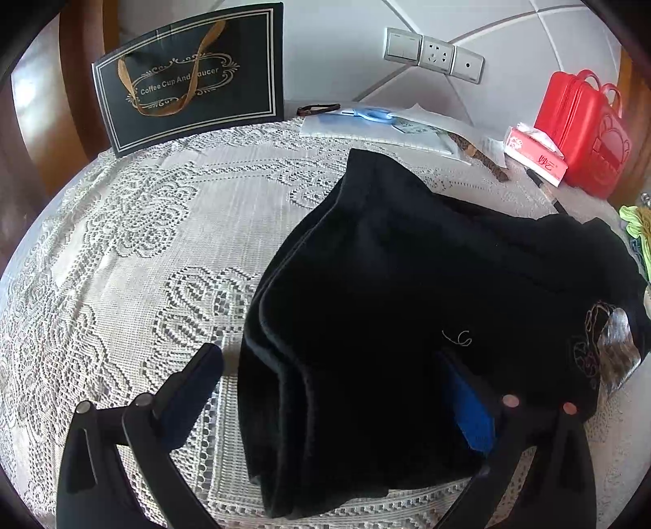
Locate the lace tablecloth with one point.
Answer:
(155,244)

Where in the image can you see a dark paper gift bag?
(191, 77)

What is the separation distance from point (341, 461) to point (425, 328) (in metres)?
0.07

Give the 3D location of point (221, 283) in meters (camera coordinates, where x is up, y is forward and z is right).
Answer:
(-0.005, 0.137, -0.060)

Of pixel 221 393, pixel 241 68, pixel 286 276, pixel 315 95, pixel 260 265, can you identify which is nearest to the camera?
pixel 221 393

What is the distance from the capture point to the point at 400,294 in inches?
4.90

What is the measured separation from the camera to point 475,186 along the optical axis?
21.9cm

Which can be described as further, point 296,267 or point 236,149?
point 236,149

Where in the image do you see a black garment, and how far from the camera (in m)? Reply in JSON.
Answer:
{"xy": [407, 309], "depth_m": 0.120}

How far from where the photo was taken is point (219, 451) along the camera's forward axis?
8.4cm

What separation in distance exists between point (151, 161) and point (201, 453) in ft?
1.05

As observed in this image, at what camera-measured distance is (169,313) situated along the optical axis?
4.84 inches

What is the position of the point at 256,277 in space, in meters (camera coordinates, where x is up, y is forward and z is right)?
(-0.001, 0.141, -0.039)

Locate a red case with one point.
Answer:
(582, 130)

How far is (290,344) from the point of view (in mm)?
104

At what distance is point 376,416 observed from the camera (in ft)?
0.30

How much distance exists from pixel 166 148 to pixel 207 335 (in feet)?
0.96

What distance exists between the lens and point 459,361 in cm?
9.0

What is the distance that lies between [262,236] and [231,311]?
57mm

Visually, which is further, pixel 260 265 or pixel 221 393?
pixel 260 265

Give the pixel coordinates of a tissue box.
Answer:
(533, 155)

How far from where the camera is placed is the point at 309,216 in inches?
6.38
